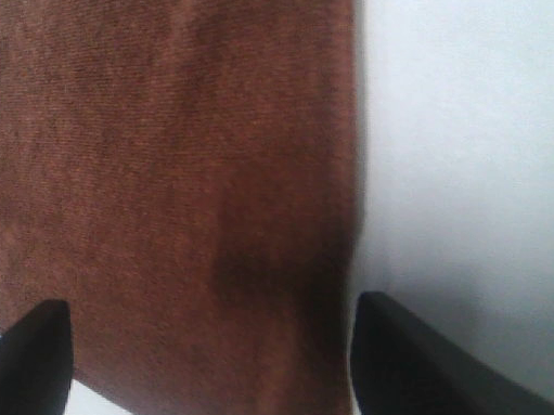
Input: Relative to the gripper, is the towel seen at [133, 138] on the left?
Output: Yes.
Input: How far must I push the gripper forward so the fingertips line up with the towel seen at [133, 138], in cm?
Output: 6.2 centimetres.
